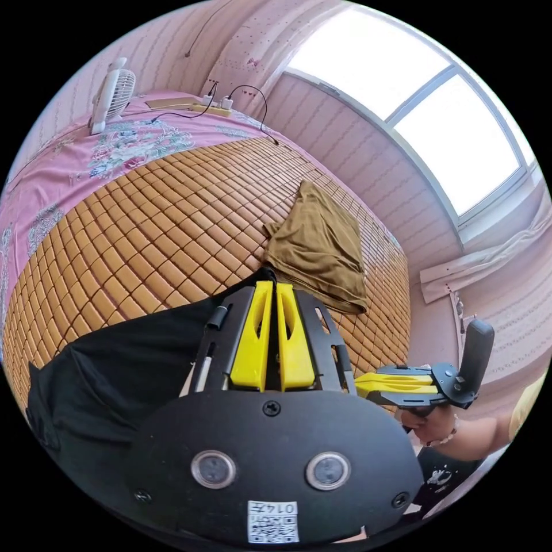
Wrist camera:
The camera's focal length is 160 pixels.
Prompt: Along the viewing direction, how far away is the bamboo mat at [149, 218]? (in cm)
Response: ~20.8 centimetres

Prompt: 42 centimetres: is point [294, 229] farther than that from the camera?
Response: nope

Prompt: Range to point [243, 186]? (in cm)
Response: ~33.3 centimetres

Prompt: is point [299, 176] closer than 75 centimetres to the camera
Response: yep

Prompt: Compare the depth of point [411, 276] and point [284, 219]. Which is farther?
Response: point [411, 276]

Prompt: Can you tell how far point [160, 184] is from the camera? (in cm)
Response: ~23.6 centimetres

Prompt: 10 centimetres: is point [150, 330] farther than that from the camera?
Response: yep

